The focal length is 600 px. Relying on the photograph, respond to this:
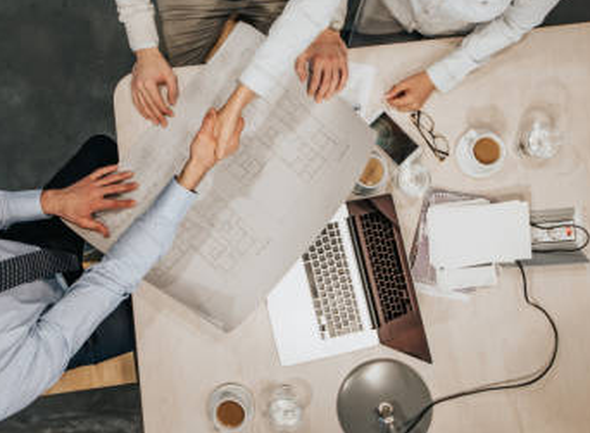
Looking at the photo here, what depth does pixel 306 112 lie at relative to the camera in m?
1.37

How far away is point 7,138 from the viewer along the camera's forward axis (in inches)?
86.4

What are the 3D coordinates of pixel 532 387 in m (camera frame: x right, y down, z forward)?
(0.53, 0.38, 1.43)

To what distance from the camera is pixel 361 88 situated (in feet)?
4.68

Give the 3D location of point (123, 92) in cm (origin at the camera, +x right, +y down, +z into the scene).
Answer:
(-41, -30, 139)

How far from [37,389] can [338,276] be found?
2.34 ft

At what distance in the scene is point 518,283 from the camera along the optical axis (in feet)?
4.69

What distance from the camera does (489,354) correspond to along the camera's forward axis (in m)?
1.42

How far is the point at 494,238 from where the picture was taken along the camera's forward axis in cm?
138

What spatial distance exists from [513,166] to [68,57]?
165 cm

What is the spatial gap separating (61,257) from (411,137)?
902 mm

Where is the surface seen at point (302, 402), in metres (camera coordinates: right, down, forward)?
(0.01, 0.42, 1.40)

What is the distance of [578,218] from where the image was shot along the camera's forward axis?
1442 millimetres

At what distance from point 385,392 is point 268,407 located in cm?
26

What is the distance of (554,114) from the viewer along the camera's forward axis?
1.44 metres

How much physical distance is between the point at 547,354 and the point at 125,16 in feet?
4.29

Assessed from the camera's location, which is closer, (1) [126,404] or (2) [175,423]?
(2) [175,423]

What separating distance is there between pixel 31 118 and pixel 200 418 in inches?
55.7

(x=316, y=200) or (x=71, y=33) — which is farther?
(x=71, y=33)

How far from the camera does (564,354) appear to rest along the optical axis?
4.70 feet

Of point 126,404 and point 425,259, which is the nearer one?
point 425,259
